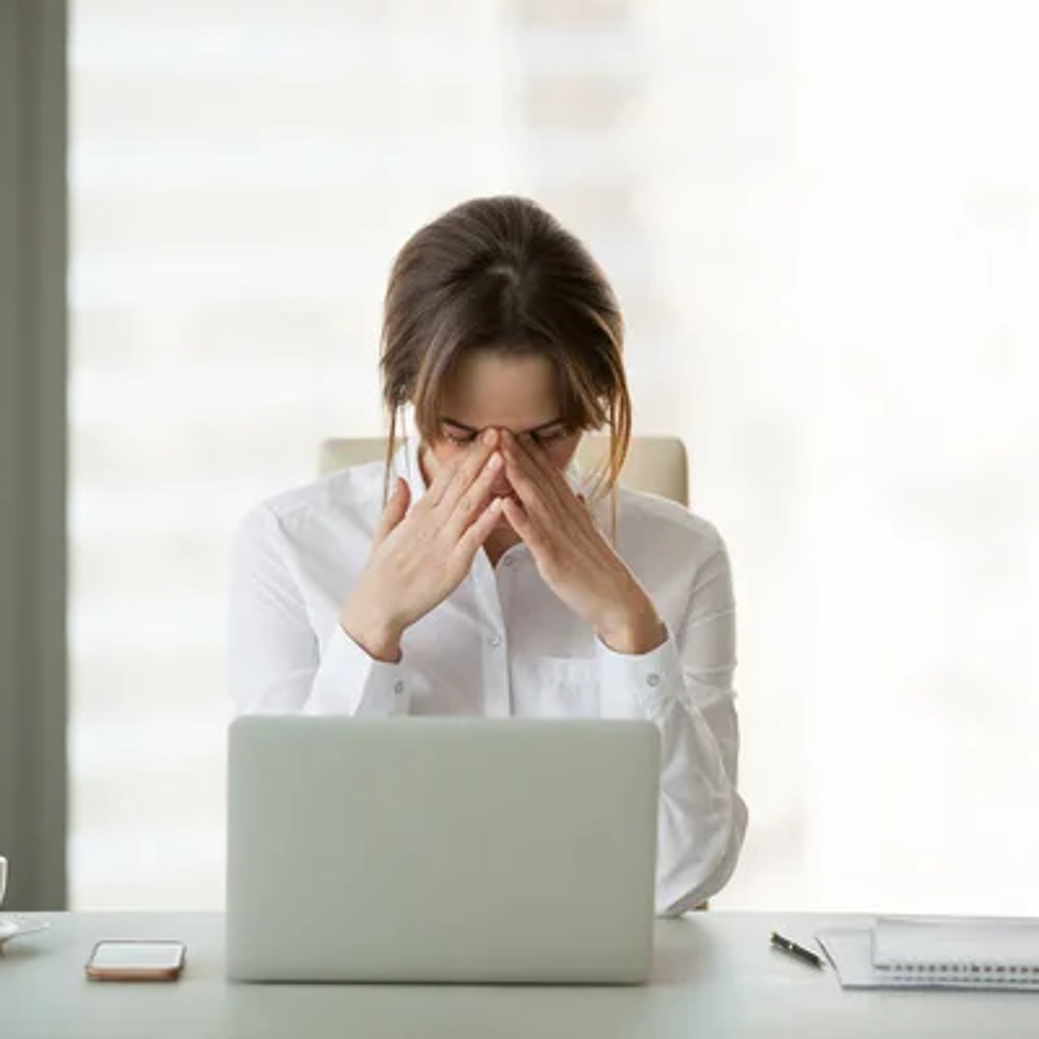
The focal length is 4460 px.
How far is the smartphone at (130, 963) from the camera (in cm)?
339.4
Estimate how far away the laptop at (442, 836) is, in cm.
331.2
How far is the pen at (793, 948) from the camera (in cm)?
347.3
